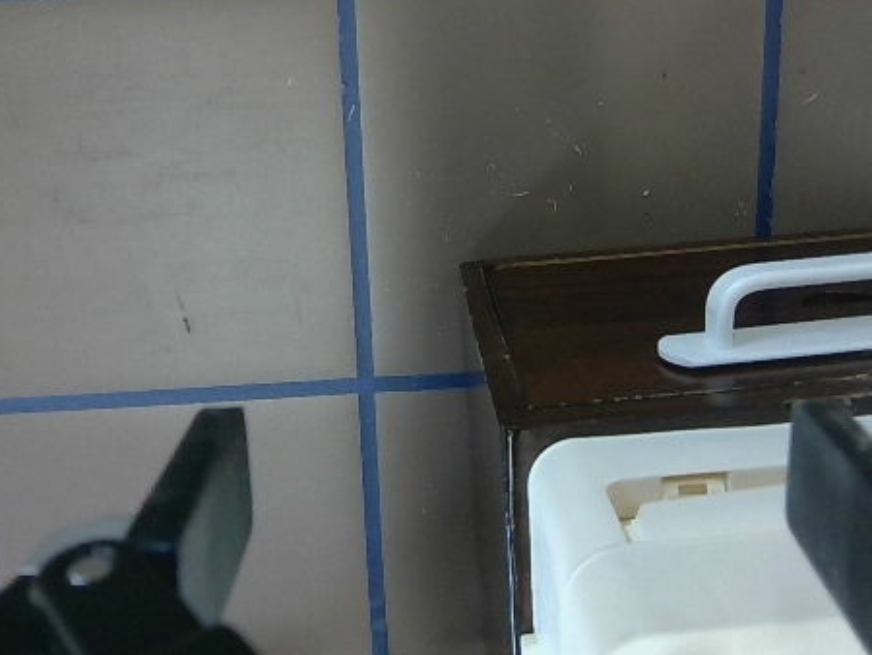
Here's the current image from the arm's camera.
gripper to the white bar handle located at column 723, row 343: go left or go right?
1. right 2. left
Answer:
1
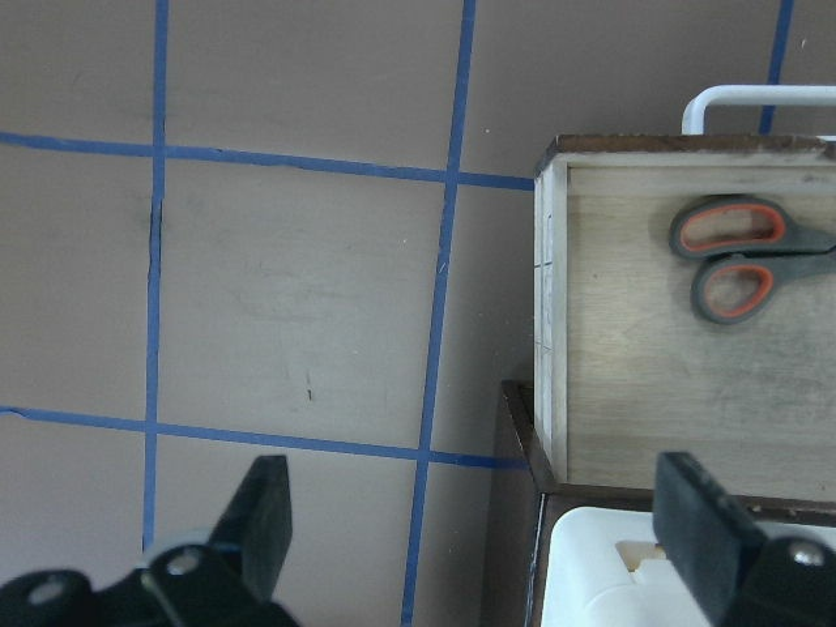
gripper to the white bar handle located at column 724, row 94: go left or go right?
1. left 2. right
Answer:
2
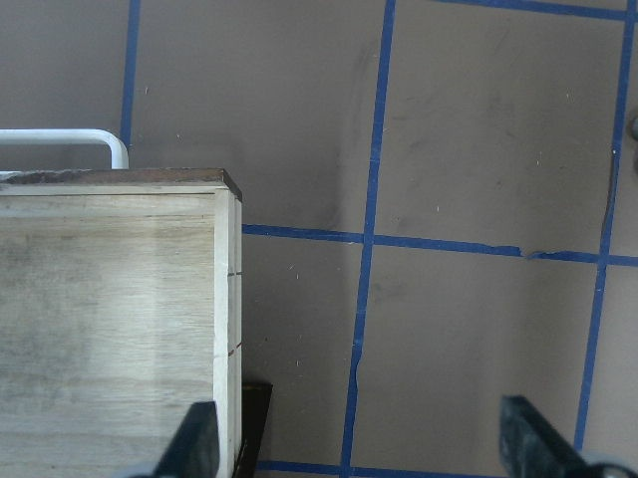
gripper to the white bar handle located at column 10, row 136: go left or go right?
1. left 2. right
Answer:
1
